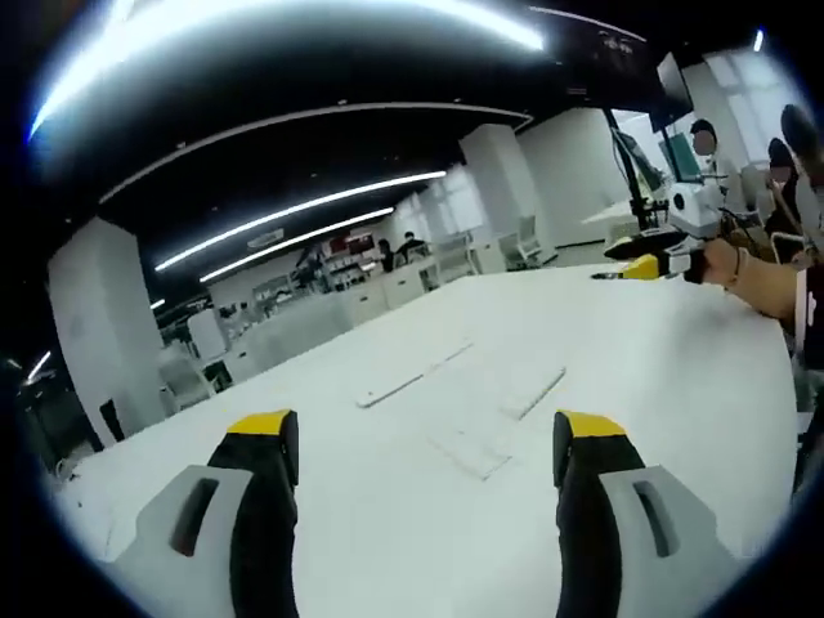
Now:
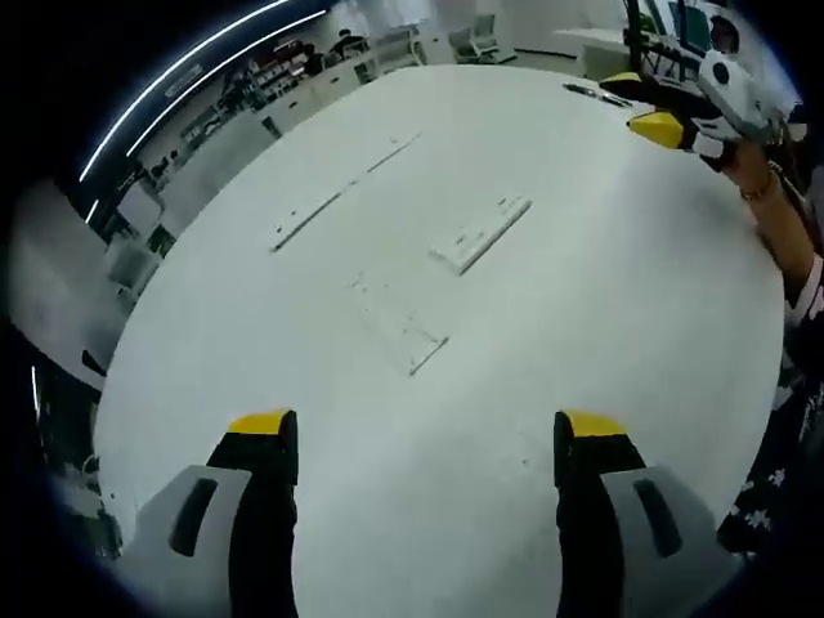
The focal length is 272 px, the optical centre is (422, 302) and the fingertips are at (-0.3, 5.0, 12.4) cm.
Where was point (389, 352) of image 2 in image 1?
[463, 469]
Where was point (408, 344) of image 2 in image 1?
[479, 462]
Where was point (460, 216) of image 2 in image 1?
[517, 382]
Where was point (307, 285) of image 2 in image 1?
[397, 432]
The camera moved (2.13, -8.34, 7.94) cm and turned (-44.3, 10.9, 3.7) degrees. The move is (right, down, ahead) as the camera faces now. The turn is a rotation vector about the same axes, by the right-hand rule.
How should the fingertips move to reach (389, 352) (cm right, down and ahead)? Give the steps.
Same point in image 1: (463, 469)
Lens distortion: too large to triangulate
Depth ≈ 20.3 cm
Right of the camera = (x − centre x) × depth / focal length = (389 − 422) × 20.3 / 272 = -2.5 cm
Down from the camera = (y − centre y) × depth / focal length = (352 − 302) × 20.3 / 272 = 3.7 cm
From the fingertips = (right, down, depth) − fingertips = (-2.5, 3.7, 20.3) − (-0.3, 5.0, 12.4) = (-2.2, -1.3, 7.9) cm
Between the fingers? no
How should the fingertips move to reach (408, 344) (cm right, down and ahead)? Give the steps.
Same point in image 1: (479, 462)
Lens distortion: too large to triangulate
Depth ≈ 20.1 cm
Right of the camera = (x − centre x) × depth / focal length = (408 − 422) × 20.1 / 272 = -1.0 cm
Down from the camera = (y − centre y) × depth / focal length = (344 − 302) × 20.1 / 272 = 3.1 cm
From the fingertips = (right, down, depth) − fingertips = (-1.0, 3.1, 20.1) − (-0.3, 5.0, 12.4) = (-0.7, -1.9, 7.7) cm
Between the fingers? no
